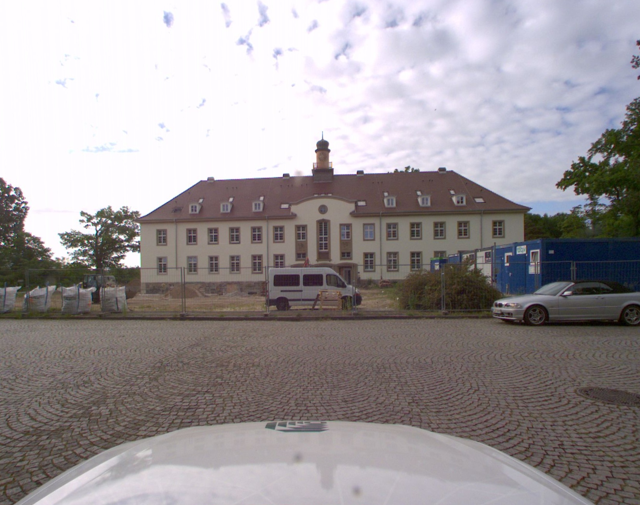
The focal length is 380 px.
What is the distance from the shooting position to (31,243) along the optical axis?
224ft

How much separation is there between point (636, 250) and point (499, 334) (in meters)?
13.0

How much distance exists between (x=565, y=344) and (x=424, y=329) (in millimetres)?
3224

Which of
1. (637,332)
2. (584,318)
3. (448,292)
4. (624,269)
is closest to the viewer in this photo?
(637,332)

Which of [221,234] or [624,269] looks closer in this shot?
[624,269]

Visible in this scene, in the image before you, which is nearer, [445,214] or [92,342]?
[92,342]

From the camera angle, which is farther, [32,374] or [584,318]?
[584,318]

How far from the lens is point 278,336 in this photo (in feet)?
31.6

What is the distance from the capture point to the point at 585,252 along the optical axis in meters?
18.1

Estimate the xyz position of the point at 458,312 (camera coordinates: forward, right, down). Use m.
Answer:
(15.41, 5.45, 2.39)

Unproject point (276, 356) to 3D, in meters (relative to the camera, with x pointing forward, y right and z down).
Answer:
(7.06, -0.86, 1.97)

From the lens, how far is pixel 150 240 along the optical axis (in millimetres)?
49850

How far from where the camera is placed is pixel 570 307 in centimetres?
1154

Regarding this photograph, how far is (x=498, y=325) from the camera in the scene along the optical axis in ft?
37.5

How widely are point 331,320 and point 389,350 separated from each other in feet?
20.8

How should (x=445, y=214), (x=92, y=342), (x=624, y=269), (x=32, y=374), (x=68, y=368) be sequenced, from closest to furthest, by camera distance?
(x=32, y=374) → (x=68, y=368) → (x=92, y=342) → (x=624, y=269) → (x=445, y=214)

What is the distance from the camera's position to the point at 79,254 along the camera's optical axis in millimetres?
71733

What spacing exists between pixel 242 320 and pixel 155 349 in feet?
21.3

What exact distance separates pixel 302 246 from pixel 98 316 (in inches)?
1394

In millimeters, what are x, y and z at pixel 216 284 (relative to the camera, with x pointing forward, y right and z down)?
(49271, -14023, 4272)

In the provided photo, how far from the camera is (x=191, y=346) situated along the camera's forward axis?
8298 mm

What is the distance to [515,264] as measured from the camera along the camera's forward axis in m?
20.0

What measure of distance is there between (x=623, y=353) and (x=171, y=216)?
50465mm
